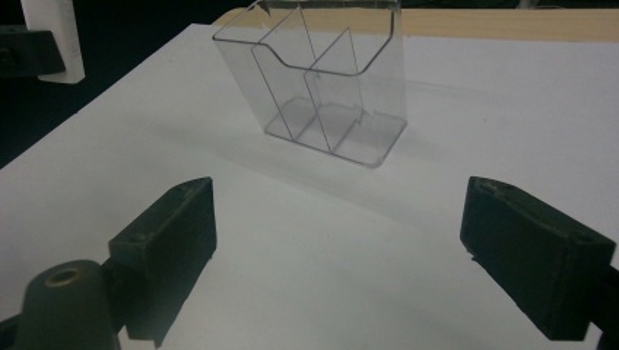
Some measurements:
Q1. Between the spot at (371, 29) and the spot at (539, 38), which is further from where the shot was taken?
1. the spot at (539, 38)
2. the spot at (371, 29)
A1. 1. the spot at (539, 38)

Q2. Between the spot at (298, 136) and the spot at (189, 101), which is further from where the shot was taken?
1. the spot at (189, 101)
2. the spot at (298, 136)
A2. 1. the spot at (189, 101)

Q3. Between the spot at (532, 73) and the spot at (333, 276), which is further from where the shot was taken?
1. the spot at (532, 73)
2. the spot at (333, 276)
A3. 1. the spot at (532, 73)

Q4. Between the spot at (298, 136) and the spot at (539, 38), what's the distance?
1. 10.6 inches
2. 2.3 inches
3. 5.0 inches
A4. 1. 10.6 inches

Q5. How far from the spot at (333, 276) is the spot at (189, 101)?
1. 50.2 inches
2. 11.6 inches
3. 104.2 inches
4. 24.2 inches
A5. 2. 11.6 inches

